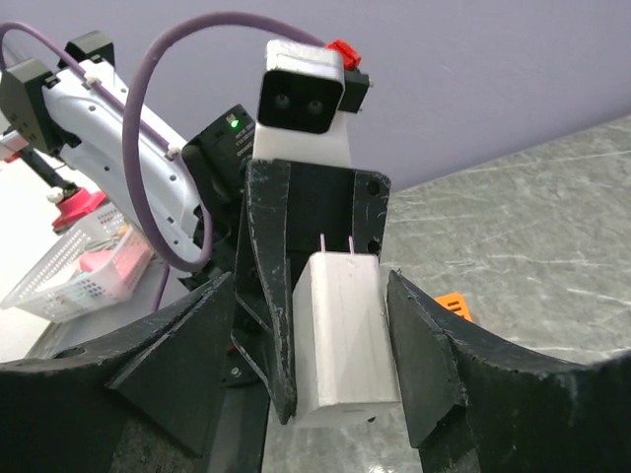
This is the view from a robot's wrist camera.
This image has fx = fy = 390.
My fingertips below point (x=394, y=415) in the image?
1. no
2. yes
1
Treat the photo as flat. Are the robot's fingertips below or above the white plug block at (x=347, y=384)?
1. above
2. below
1
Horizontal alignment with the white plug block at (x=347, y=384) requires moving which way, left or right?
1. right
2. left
1
